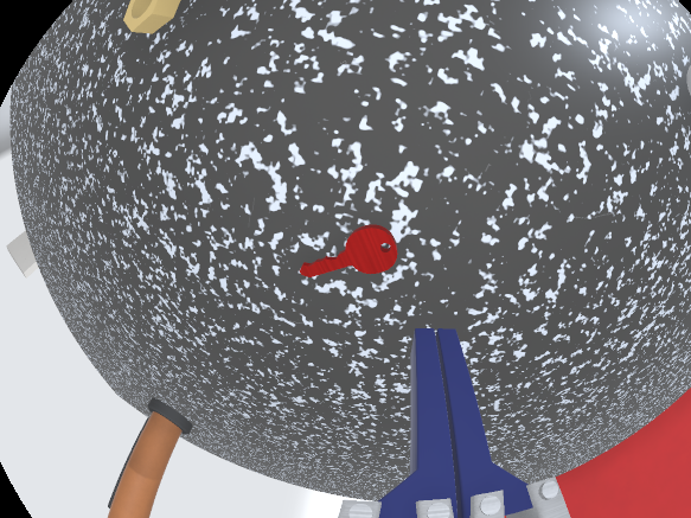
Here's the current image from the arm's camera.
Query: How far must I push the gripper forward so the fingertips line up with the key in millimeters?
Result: 28 mm.
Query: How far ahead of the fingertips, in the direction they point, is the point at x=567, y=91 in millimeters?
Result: 27 mm.
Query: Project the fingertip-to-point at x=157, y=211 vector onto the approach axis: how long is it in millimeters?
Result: 38 mm.
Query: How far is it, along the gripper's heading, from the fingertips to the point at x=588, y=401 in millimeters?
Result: 19 mm.
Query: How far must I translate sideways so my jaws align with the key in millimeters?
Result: Left: 27 mm.
